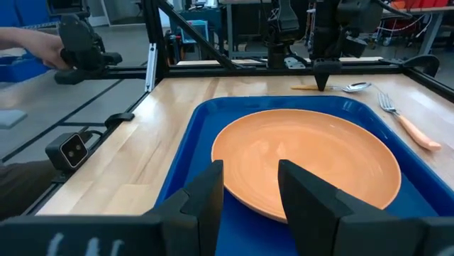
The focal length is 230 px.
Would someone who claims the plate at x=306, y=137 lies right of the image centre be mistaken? No.
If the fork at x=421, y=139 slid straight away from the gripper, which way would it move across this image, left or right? Right.
